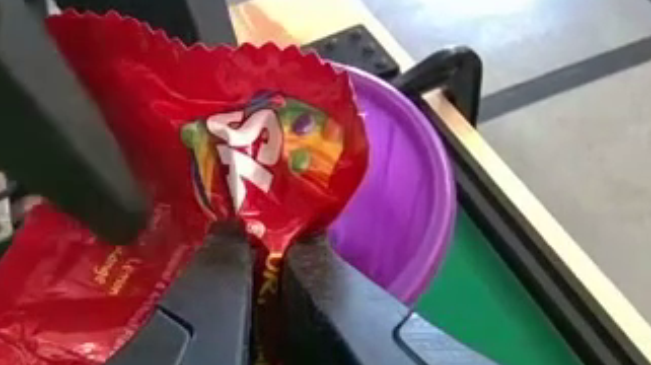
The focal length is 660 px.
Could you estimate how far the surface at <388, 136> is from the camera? 319 mm
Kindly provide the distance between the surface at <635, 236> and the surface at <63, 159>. 1428 mm
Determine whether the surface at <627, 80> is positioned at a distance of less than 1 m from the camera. No
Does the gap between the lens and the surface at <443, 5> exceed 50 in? Yes
